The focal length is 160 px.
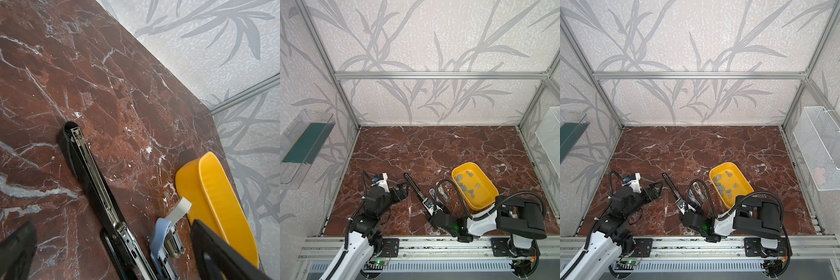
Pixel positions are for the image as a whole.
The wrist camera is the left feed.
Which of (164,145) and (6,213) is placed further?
(164,145)

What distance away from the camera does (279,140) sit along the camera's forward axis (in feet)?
2.497

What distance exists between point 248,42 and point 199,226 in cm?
76.1

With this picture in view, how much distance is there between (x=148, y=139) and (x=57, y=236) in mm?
251

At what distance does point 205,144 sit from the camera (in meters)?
0.643

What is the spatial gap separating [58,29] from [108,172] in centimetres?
25.7

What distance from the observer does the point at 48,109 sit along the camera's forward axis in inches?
7.88

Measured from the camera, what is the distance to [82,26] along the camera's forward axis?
1.060 ft

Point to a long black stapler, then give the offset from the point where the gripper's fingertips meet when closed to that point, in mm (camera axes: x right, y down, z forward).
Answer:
[95,179], offset (-40, -3, 102)

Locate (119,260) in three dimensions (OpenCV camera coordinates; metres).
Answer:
(-0.027, 0.142, 0.197)

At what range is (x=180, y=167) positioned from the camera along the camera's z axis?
43.0 centimetres

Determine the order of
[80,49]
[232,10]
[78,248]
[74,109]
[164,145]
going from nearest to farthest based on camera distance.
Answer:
[78,248] → [74,109] → [80,49] → [164,145] → [232,10]

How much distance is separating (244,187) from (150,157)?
2.089ft

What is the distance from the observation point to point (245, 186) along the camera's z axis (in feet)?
2.576

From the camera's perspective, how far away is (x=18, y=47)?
0.195 m

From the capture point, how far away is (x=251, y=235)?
1.421ft

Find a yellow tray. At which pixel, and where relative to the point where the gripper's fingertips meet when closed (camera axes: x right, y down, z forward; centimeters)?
(229, 205), offset (24.3, 11.0, 36.2)

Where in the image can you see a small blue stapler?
(161, 233)

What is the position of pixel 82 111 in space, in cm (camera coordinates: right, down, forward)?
(-9.5, -4.4, 24.5)
